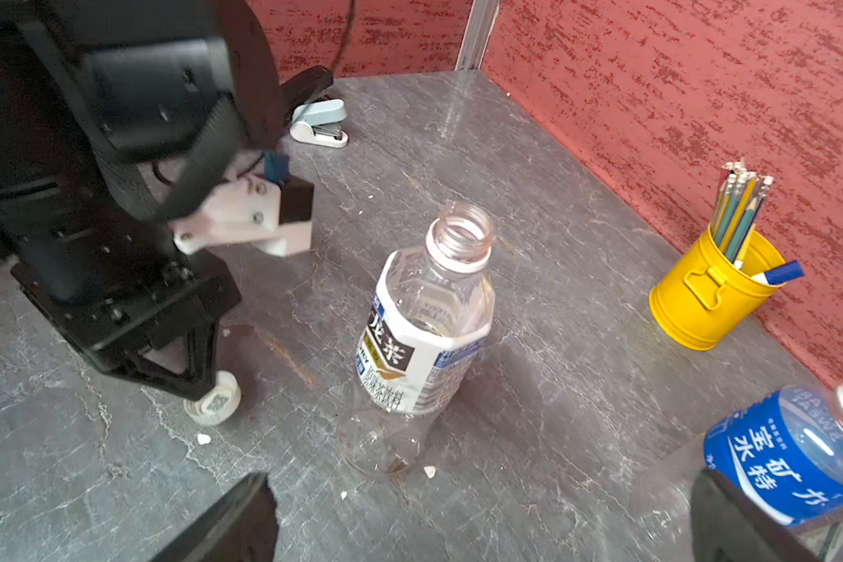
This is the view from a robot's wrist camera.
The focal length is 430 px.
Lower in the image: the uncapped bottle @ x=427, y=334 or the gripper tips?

the gripper tips

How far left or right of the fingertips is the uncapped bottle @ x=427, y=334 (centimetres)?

left by 2.5

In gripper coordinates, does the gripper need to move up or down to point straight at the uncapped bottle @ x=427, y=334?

down

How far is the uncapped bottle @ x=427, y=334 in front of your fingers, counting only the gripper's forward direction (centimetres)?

10.5

